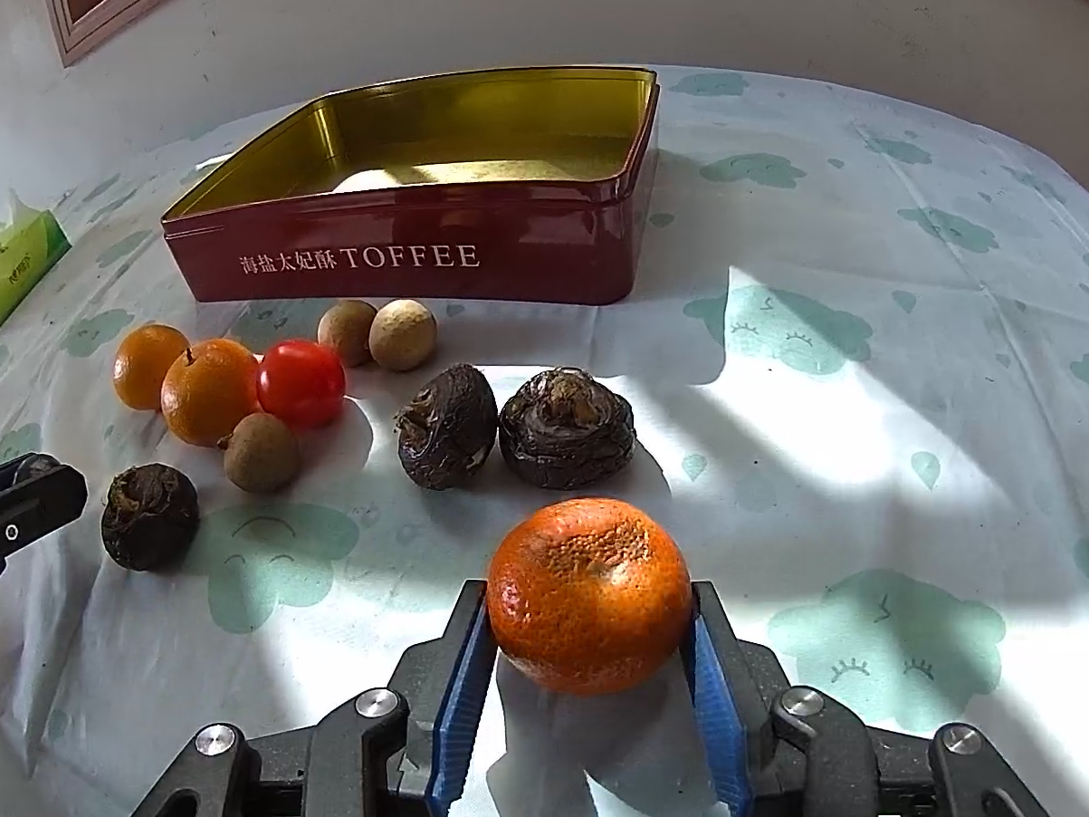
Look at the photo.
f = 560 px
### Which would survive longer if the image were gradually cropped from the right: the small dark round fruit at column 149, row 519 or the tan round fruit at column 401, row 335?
the small dark round fruit

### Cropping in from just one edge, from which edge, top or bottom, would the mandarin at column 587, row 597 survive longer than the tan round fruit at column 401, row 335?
top

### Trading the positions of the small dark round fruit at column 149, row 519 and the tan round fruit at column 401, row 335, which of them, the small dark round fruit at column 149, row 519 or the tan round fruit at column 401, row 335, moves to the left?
the tan round fruit

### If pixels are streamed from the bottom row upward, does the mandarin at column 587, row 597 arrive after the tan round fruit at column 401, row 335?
no

